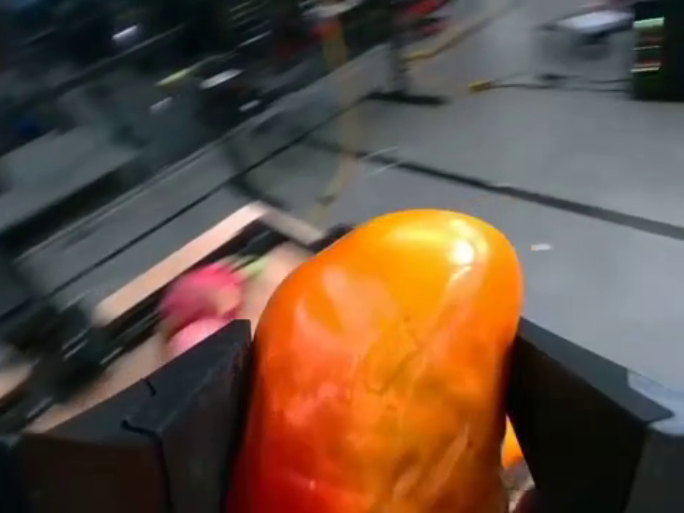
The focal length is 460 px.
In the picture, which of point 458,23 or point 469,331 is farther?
point 458,23

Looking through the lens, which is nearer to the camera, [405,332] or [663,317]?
[405,332]

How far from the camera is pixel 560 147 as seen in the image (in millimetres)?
2345

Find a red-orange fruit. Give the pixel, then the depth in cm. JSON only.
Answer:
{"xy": [382, 362], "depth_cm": 8.2}

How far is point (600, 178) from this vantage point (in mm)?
2066

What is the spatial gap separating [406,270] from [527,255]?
6.146 feet

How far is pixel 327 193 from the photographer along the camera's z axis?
2.680 meters

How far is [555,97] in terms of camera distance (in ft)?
9.121

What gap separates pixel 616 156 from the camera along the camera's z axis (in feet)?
7.090

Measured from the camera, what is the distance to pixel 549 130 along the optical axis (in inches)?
98.33

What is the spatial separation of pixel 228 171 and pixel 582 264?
2426mm

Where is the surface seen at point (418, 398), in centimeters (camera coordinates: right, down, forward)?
(1.4, 2.5, 8.2)

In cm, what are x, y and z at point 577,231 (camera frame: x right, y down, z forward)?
(93.9, -9.9, 184.5)

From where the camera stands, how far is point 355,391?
0.265 feet

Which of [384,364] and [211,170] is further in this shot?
[211,170]

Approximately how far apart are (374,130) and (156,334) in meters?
2.731

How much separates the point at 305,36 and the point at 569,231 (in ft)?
5.258

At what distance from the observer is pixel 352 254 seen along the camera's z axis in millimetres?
92
